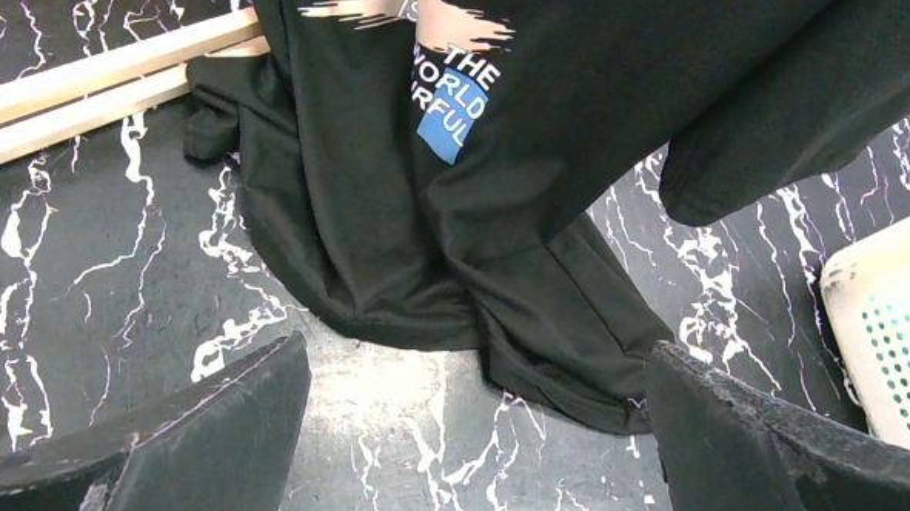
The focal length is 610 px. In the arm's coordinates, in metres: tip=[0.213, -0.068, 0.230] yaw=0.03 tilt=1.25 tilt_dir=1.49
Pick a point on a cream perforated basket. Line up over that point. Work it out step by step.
Cream perforated basket: pixel (901, 291)
Where the gripper would land: (358, 434)
Error right in the picture ≈ 0.347 m
Error up in the picture ≈ 0.099 m
Picture right, in the arm's axes = (cos(yaw), sin(yaw)) = (cos(0.03), sin(0.03)) = (1.000, 0.030)
Picture up, in the arm's axes = (-sin(yaw), cos(yaw)) = (-0.030, 1.000)
Move = error right × picture right + error up × picture up = 0.347 × (1.000, 0.030) + 0.099 × (-0.030, 1.000) = (0.344, 0.109) m
New position = tip + move = (0.213, -0.068) + (0.344, 0.109) = (0.557, 0.041) m
Length of the move = √(0.344² + 0.109²) = 0.361 m
Lined up already (within 0.02 m)? 0.361 ≥ 0.02, so no
